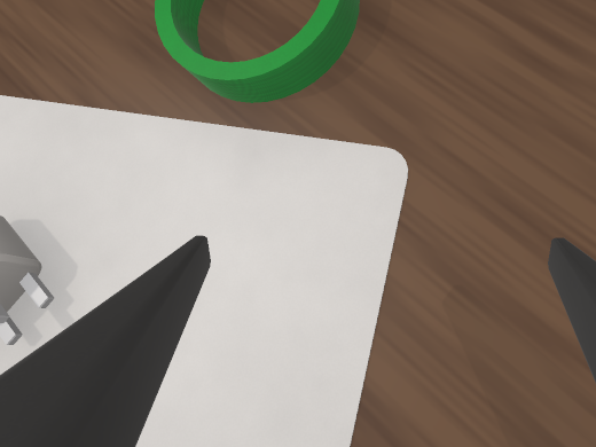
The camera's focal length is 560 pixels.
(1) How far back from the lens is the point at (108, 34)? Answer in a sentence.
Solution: The distance from the camera to the point at (108, 34) comes out to 30.7 cm.
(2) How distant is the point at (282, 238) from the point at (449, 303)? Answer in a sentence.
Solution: The point at (449, 303) and the point at (282, 238) sit about 7.6 cm from each other.
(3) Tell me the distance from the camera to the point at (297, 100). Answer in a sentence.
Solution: Seen from the camera, the point at (297, 100) lies at a depth of 25.9 cm.
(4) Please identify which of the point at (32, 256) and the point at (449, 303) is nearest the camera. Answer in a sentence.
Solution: Comparing the point at (32, 256) with the point at (449, 303), the nearer to the camera is the point at (449, 303).
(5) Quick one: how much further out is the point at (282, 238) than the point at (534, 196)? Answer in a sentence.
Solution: Compared with the point at (534, 196), the point at (282, 238) is farther from the lens by 3.3 cm.
